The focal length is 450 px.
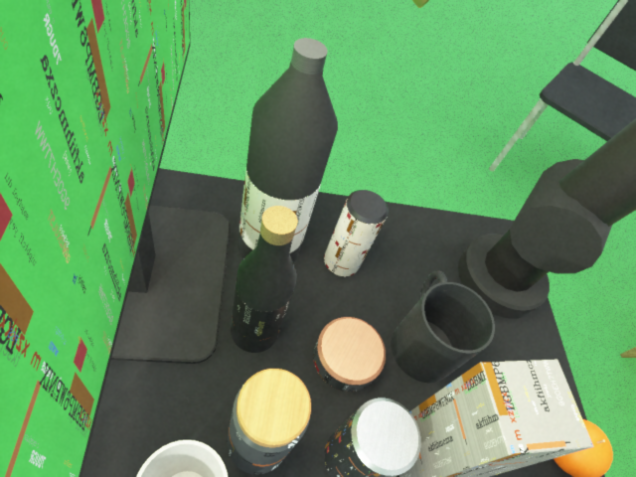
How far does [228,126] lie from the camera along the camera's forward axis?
2049 millimetres

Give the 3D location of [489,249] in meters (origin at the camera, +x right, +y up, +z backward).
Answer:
(0.258, -0.017, -0.676)

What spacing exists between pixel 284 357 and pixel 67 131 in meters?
0.390

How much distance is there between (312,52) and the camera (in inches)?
15.37

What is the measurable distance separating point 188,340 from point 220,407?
86mm

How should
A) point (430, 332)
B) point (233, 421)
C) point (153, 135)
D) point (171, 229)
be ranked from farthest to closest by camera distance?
point (171, 229) → point (430, 332) → point (153, 135) → point (233, 421)

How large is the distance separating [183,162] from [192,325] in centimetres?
145.7

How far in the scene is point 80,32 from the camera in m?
0.235

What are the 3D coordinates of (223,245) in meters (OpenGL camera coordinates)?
(-0.129, -0.010, -0.614)

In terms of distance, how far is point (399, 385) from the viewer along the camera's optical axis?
0.563 meters

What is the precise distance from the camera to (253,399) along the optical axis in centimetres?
37.2

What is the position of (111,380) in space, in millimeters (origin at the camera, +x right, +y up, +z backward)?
(-228, -156, -497)

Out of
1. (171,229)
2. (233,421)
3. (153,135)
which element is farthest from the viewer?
(171,229)

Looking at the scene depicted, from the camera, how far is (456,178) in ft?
7.118

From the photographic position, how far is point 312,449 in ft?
1.638

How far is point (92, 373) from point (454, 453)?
0.991 feet

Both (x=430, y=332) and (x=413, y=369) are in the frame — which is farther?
(x=413, y=369)

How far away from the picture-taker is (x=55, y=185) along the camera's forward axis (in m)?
0.222

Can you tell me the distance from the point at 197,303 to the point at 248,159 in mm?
196

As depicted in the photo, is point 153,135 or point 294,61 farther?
point 153,135

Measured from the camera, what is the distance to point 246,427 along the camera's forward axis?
0.359 m

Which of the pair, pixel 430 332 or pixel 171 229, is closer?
pixel 430 332

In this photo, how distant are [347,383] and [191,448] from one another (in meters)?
0.185
